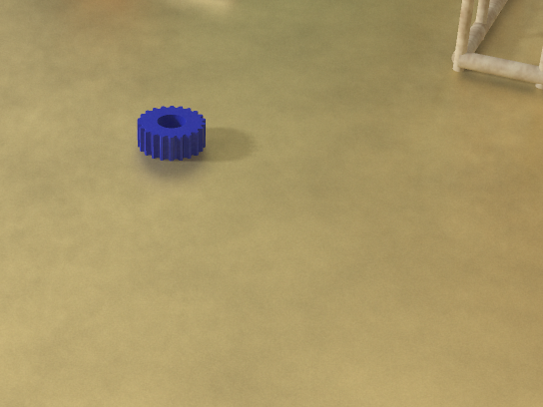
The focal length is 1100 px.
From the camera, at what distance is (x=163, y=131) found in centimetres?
52.8

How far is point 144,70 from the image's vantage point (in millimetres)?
613

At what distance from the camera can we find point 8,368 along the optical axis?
0.400 metres

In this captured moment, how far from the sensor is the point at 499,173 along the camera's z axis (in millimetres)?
533
